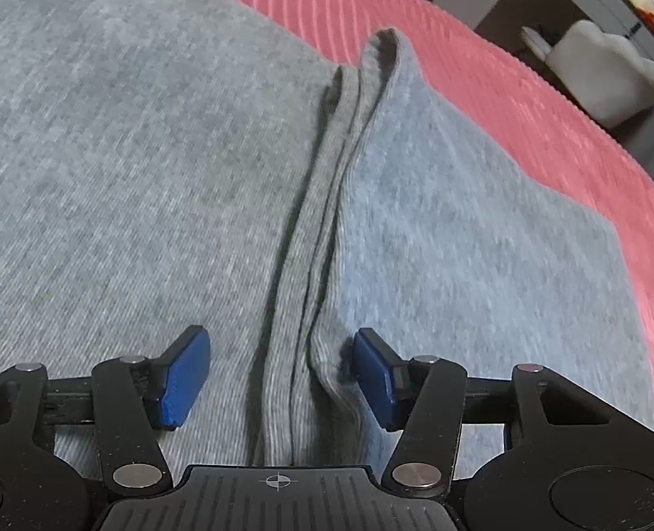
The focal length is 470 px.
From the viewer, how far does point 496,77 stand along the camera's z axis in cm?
53.9

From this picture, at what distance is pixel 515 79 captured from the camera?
0.587 meters

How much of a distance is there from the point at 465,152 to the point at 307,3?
0.207m

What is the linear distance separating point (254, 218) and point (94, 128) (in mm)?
78

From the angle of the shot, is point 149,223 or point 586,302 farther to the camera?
point 586,302

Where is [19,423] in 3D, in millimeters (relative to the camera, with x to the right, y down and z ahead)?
(-52, 29, 67)

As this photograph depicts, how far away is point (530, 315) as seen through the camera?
0.850ft

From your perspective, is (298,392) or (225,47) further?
(225,47)

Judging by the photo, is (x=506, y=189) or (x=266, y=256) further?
(x=506, y=189)

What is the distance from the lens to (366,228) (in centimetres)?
20.7

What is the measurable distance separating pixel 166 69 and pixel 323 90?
8.7cm

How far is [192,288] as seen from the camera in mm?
171

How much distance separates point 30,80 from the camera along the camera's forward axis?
164mm

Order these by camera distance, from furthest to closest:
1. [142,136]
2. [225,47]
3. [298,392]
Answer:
[225,47]
[142,136]
[298,392]

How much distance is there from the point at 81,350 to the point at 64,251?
37 millimetres

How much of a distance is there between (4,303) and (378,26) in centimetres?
41.1

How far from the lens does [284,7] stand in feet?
1.153

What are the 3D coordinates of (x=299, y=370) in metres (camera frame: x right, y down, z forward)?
(-0.009, 0.036, 0.161)

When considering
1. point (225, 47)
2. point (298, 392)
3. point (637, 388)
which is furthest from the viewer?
point (637, 388)

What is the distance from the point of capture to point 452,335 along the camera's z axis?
0.212m

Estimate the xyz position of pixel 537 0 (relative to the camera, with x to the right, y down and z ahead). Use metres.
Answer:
(0.821, -0.960, 1.463)

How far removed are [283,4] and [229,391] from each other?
0.326m

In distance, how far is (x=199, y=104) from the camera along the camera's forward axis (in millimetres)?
202
